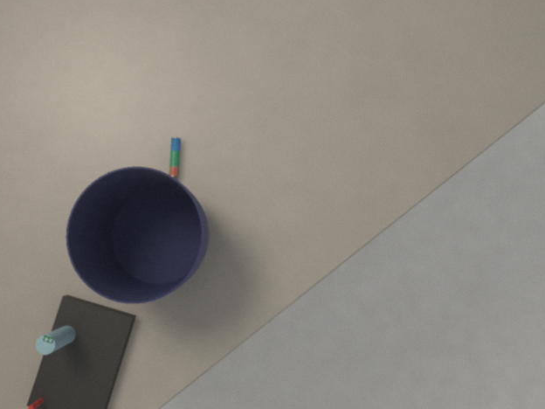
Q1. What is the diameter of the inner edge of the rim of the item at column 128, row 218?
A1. 119 mm

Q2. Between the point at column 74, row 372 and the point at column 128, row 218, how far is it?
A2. 172 mm

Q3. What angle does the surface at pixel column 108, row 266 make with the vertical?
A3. 6 degrees

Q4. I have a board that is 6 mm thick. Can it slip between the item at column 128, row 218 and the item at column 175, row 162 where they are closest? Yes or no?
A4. Yes

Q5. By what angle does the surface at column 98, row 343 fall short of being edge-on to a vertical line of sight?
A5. 90 degrees

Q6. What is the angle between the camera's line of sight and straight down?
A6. 5 degrees

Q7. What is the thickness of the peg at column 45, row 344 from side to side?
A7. 19 mm

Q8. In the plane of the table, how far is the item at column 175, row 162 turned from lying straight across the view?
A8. 87 degrees

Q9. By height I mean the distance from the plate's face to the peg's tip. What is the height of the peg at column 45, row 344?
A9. 50 mm

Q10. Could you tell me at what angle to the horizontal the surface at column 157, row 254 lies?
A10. 0 degrees

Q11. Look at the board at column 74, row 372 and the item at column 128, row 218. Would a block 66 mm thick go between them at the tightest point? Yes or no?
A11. No

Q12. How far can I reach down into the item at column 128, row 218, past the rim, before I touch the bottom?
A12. 101 mm

